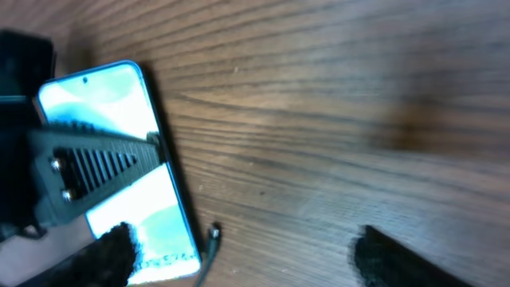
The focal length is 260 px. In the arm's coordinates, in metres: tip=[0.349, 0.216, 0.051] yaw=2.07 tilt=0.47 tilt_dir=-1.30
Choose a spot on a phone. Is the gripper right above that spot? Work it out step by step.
Phone: at (100, 96)
Spot straight below the gripper: (300, 173)
Gap right in the picture: about -0.129 m
Gap up in the picture: about 0.037 m
Picture right, in the arm's axes = (cos(yaw), sin(yaw)) = (cos(2.07), sin(2.07)) = (-0.479, 0.878)
Picture up, in the arm's axes = (-sin(yaw), cos(yaw)) = (-0.878, -0.479)
Move = gap right * picture right + gap up * picture up = -0.129 * (-0.479, 0.878) + 0.037 * (-0.878, -0.479) = (0.029, -0.131) m
Goal = tip + move = (0.349, 0.216) + (0.029, -0.131) = (0.378, 0.085) m
Distance to move = sqrt(0.029^2 + (-0.131)^2) = 0.134 m
Lined up (within 0.02 m)? 0.134 >= 0.02, so no
